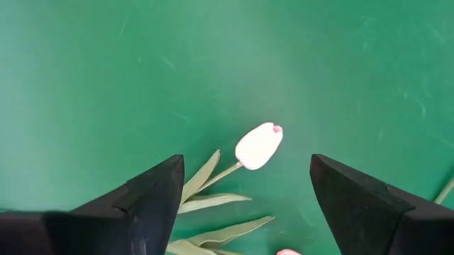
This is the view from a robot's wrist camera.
How far to the side of the end effector does the tulip located at (258, 145) lie in millimeters?
My estimate is 20 millimeters to the right.
How far to go forward till I'm level with the tulip located at (258, 145) in millimeters?
Estimated 100 millimeters.
